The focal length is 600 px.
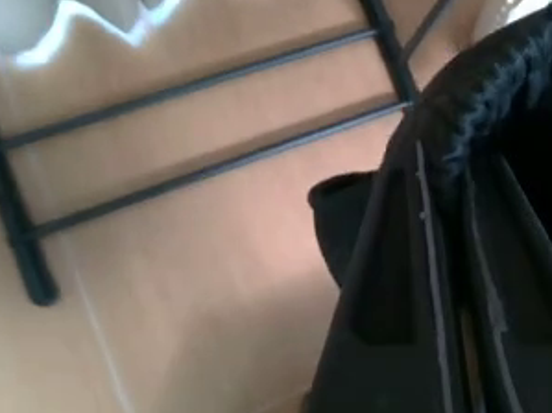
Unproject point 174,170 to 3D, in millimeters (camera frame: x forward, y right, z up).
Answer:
(1168, -179, 67)

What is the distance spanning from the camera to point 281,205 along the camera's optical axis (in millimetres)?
1171

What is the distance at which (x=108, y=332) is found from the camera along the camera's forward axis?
112.5 cm

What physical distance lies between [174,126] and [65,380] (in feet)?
1.572

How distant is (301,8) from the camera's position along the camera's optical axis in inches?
48.75

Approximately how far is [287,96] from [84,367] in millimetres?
606

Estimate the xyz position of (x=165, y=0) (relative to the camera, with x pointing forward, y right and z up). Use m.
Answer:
(1.216, -0.207, 0.400)

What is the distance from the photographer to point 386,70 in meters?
1.221

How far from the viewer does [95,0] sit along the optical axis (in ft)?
3.767

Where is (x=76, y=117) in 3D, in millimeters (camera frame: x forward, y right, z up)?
(1170, -349, 163)

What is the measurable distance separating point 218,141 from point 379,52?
375mm

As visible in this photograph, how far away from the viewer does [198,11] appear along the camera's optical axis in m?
1.227

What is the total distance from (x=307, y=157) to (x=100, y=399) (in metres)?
0.556

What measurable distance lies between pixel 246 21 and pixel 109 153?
0.368m

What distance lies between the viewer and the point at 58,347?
1118 millimetres

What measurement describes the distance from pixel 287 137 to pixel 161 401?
1.720 ft

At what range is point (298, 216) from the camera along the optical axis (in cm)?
116.7

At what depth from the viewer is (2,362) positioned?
111.2 cm
